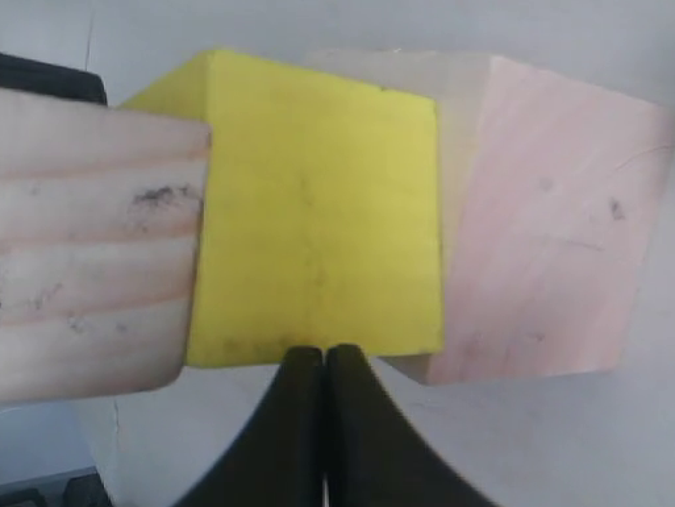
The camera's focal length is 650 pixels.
The direct distance between the yellow cube at (319, 240) and the point at (601, 278) works out to 9.5 cm.
Relative to the yellow cube at (319, 240), the point at (674, 443) is further back by 5.6 cm.
The distance between the lens and the point at (601, 278) is 18.6 cm.
The distance from the camera to the point at (91, 314) is 11.4 cm.
From the camera's viewpoint, the farther of the point at (61, 8) and the point at (225, 424) is the point at (61, 8).
The range from the camera to the point at (38, 447) is 132.7 cm.
The point at (466, 133) sits 14.6 cm from the camera.
